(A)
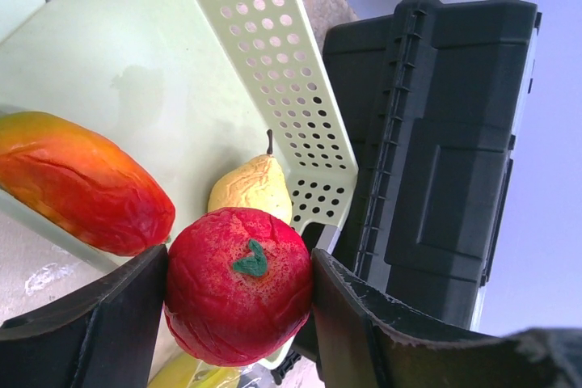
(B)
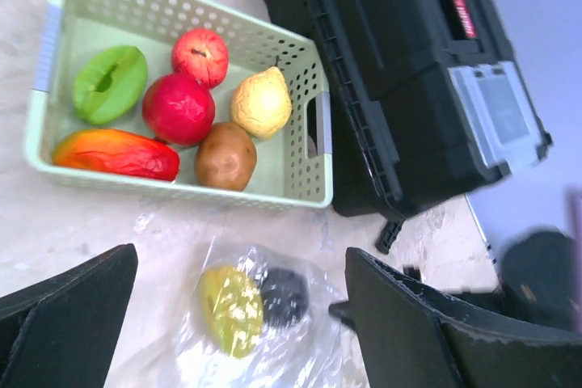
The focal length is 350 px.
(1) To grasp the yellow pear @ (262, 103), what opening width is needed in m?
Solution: 0.073
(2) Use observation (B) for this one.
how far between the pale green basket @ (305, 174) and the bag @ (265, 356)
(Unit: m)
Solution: 0.219
